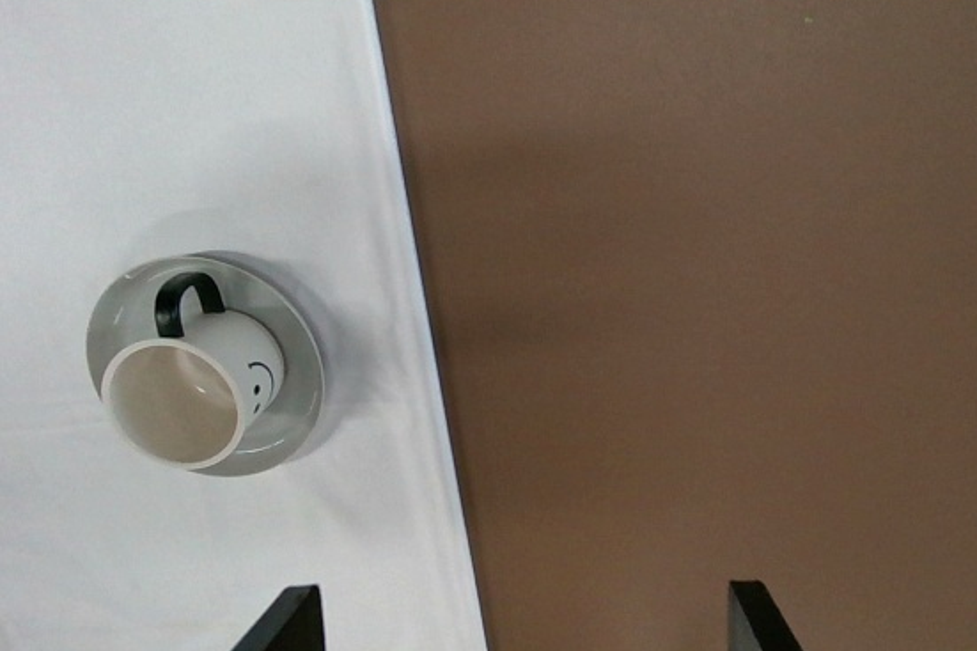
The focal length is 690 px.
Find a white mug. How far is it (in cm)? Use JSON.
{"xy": [183, 391], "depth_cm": 53.3}
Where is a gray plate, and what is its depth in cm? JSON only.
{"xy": [125, 311], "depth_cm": 52.4}
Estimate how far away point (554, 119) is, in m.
0.475
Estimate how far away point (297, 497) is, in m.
0.590
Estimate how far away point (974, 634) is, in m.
0.611
